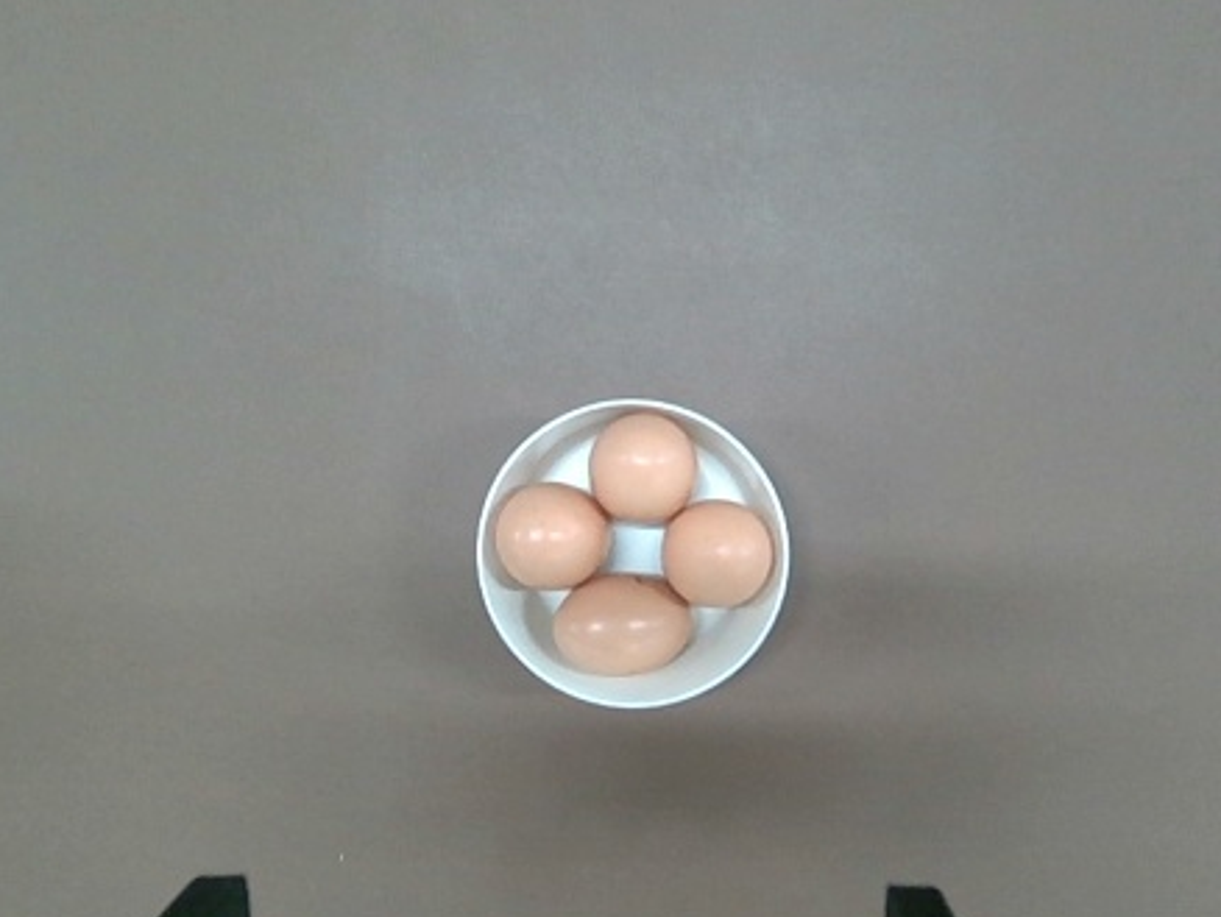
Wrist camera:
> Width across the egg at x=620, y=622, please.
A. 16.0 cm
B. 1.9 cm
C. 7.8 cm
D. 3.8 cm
D.
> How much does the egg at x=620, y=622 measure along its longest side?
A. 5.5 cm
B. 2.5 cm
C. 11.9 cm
A.
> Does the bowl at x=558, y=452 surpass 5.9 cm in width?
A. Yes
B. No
A.
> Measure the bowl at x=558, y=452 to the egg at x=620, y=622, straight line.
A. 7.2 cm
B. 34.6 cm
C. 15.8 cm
A.
